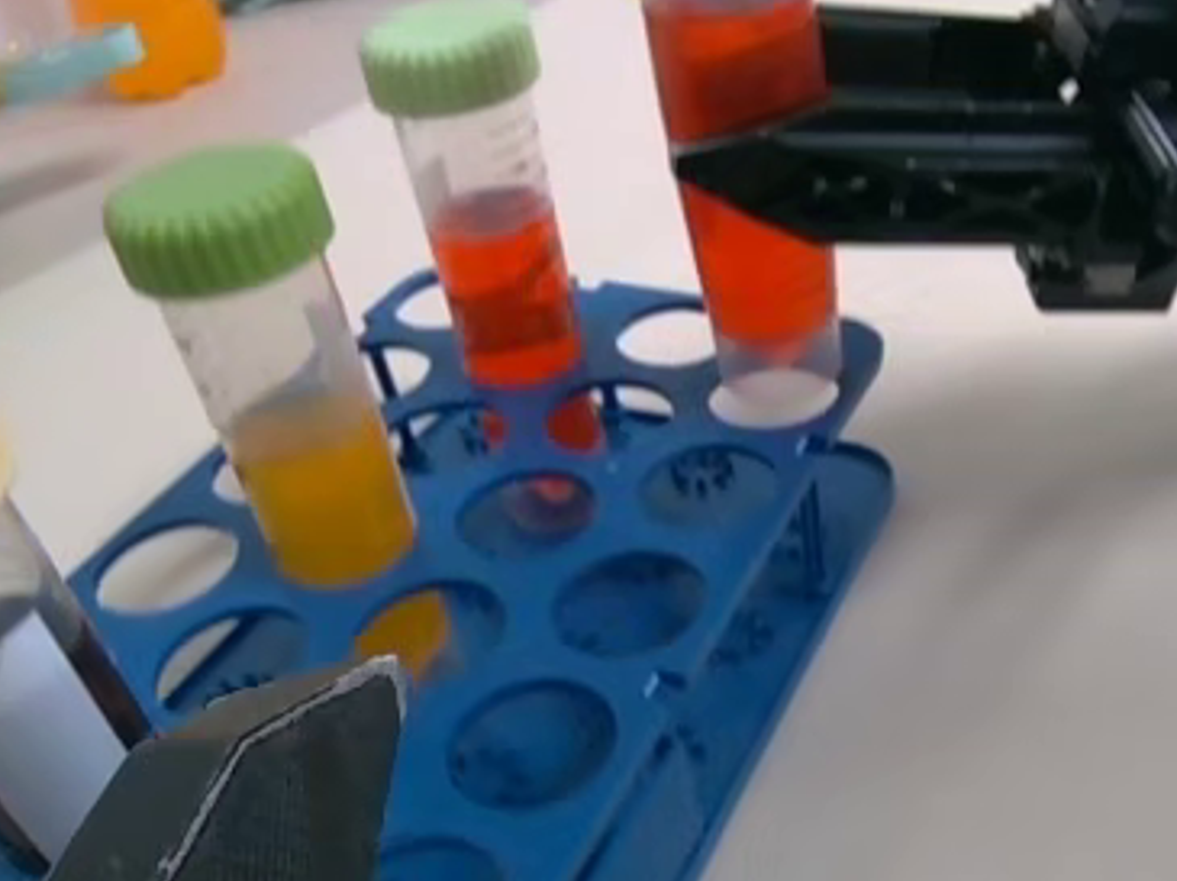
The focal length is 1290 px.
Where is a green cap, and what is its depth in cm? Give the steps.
Position in the image: (217, 221)
Edges: (117, 255), (322, 186)
Size in pixels = √((322 - 117)² + (255 - 186)²) = 216 px
Actual size ≈ 3.4 cm
Distance = focal length × actual size / size in pixels = 1290 × 3.4 / 216 = 20.3 cm
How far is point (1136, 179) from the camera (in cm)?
23.5
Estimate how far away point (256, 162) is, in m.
0.21
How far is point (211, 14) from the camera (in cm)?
60.9
